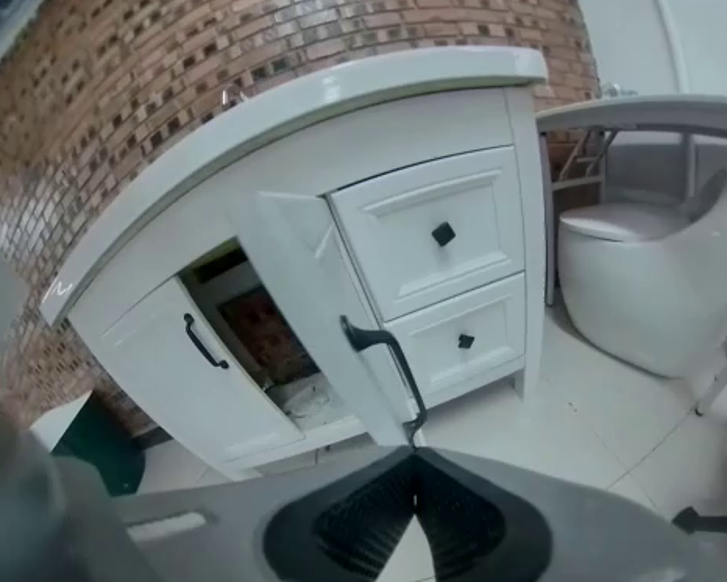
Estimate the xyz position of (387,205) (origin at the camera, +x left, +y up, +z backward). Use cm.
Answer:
(-3.2, 12.3, -33.6)

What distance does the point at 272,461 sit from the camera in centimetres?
54.9

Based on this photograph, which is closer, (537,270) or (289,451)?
(537,270)

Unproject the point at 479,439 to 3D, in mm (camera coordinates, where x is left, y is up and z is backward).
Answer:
(-313, -413, -525)

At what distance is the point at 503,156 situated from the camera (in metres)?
0.306

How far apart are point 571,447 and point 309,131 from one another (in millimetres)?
864

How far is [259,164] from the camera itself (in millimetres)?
304

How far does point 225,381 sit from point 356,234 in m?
0.388

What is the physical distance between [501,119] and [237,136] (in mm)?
354

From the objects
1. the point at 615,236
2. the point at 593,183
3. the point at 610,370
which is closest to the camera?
the point at 615,236

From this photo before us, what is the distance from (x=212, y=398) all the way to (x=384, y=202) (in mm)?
521

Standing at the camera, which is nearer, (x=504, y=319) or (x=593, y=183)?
(x=504, y=319)

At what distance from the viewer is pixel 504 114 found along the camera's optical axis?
0.280 metres

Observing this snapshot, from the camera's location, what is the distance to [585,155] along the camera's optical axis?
24.41 inches

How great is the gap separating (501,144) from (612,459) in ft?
2.500

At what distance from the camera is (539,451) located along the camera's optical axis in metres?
0.420

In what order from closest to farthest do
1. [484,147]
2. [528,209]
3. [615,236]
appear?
[484,147]
[528,209]
[615,236]

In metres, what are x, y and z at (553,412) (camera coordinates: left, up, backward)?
(-0.535, -0.341, -0.481)

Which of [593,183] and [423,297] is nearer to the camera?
[423,297]

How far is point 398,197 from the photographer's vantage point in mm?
332

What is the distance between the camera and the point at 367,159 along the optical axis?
31.1 centimetres

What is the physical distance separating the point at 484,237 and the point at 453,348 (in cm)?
22.7

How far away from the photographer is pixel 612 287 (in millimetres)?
418
